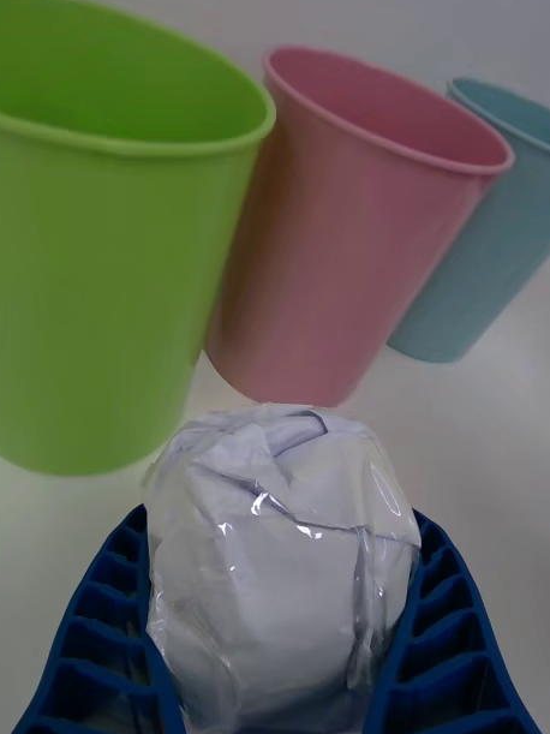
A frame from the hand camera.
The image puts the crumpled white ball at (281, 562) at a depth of 91 mm.
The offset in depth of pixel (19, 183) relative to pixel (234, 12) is -179 mm.
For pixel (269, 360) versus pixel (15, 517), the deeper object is pixel (269, 360).
